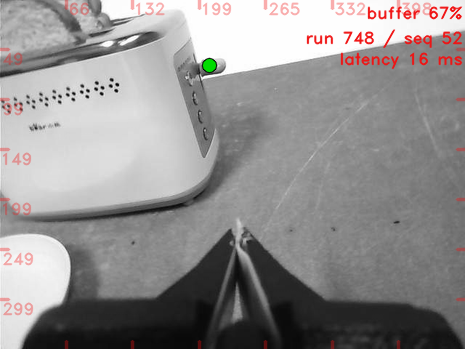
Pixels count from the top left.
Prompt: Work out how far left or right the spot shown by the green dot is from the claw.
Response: Left 3.1 centimeters.

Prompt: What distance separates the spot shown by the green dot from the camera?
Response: 35.8 centimeters.

